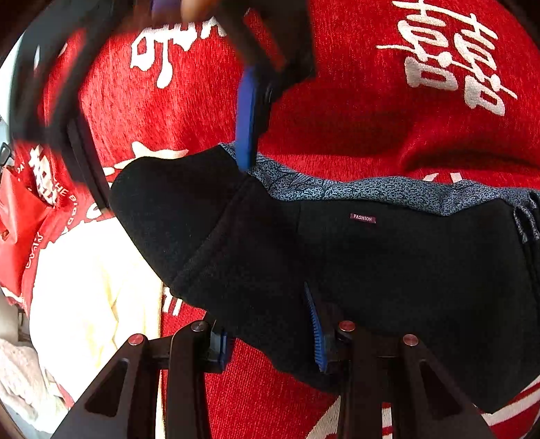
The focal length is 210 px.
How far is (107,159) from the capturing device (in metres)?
0.357

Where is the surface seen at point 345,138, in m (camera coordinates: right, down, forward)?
(0.103, -0.111, 0.265)

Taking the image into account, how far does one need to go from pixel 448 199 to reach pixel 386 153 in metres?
0.119

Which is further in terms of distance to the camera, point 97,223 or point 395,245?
point 97,223

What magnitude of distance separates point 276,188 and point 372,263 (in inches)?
4.83

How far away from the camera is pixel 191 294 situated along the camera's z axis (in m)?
0.074

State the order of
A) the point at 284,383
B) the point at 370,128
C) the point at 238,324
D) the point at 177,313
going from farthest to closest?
the point at 370,128 → the point at 177,313 → the point at 284,383 → the point at 238,324

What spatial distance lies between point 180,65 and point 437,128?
1.180ft

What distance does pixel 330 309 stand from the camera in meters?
0.091

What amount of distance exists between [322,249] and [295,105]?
185 millimetres

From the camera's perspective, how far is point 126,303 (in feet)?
0.654

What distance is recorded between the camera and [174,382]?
0.045 m

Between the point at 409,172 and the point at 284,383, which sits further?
the point at 409,172

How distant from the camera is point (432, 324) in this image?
11.7 centimetres

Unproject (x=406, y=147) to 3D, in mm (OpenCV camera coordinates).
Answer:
(194, -105, 248)

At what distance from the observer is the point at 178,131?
0.293m

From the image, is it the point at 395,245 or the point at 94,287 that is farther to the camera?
the point at 94,287

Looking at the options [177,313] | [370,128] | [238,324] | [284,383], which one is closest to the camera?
[238,324]

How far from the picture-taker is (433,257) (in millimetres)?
152

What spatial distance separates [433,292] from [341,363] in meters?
0.134

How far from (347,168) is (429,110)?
152 mm

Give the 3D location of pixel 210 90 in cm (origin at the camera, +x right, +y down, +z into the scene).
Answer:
(-7.9, -17.3, 24.1)

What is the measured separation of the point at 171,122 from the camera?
283 mm
